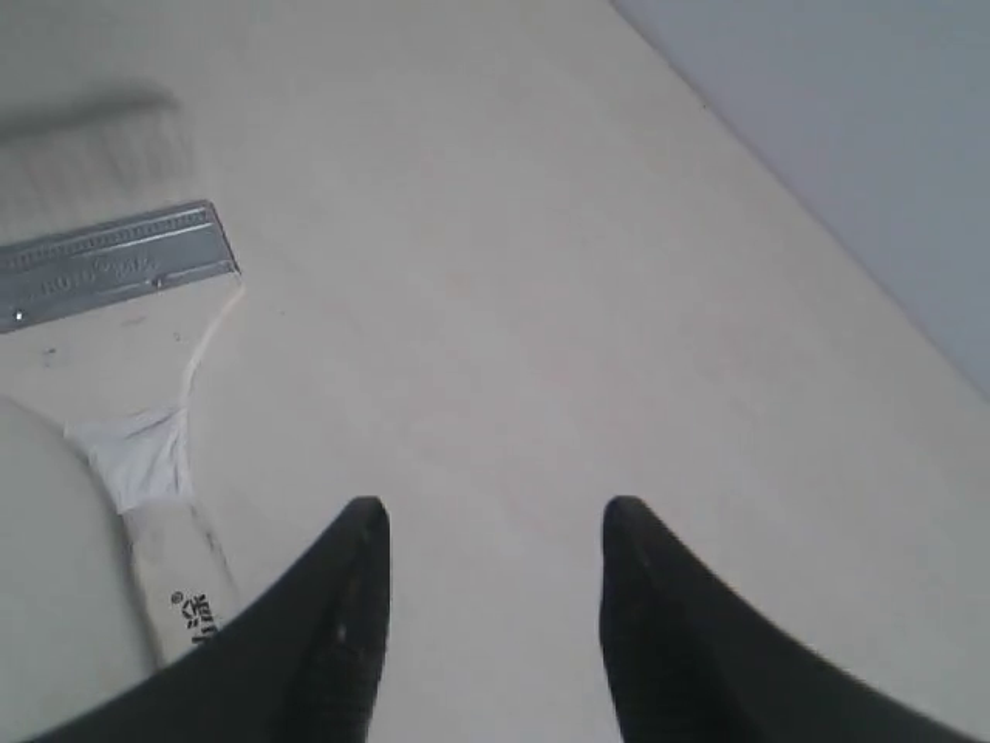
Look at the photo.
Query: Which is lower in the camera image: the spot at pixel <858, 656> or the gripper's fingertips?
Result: In the camera image, the spot at pixel <858, 656> appears lower than the gripper's fingertips.
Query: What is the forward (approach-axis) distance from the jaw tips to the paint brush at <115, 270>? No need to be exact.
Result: 14 cm ahead.
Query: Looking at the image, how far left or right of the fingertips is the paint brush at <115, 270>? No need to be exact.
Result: About 12 cm to the left.
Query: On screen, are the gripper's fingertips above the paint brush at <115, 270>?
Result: No.
